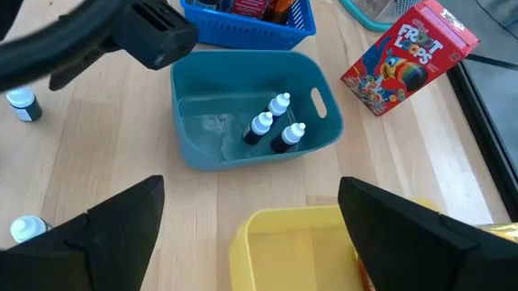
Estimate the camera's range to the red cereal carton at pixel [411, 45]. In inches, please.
12.2 inches.
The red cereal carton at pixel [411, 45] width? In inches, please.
2.8 inches.
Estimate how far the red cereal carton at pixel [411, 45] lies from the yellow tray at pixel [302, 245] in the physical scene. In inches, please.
9.3 inches.
